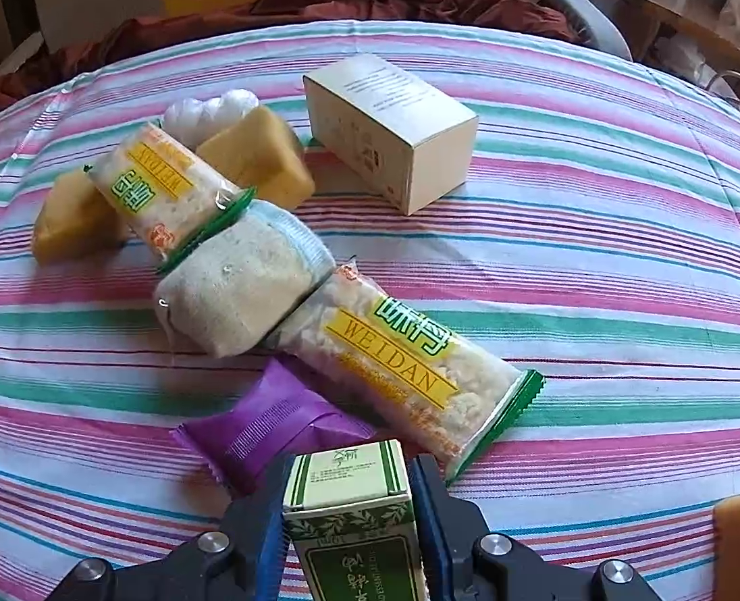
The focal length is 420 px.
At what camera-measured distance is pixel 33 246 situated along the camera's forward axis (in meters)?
0.20

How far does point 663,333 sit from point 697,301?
4.8 cm

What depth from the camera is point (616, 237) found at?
0.23m

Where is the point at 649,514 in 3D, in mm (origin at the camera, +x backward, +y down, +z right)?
(-145, 96, 135)

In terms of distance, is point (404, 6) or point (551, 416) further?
point (404, 6)

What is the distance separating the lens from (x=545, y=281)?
0.683 ft

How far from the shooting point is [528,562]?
0.07 m

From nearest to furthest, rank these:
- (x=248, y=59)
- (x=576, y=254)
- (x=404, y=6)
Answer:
1. (x=576, y=254)
2. (x=248, y=59)
3. (x=404, y=6)

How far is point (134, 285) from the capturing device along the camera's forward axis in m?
0.21

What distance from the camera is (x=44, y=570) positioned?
128 mm

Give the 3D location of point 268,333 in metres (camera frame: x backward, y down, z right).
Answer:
(-0.183, 0.015, -0.046)

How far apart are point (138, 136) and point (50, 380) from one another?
14.7 centimetres

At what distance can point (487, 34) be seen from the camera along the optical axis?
0.35 metres

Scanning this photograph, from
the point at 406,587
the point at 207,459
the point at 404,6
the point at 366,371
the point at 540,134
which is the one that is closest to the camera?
the point at 406,587

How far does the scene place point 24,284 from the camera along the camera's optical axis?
0.699ft

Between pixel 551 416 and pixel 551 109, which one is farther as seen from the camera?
pixel 551 109

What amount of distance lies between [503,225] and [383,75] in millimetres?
112

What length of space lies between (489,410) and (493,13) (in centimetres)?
56.1

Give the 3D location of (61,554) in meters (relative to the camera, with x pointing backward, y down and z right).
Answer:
(-0.133, 0.120, -0.154)

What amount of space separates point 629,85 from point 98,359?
504 millimetres

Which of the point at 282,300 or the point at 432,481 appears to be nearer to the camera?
the point at 432,481

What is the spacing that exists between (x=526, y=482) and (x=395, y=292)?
108mm

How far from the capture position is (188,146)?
240 millimetres
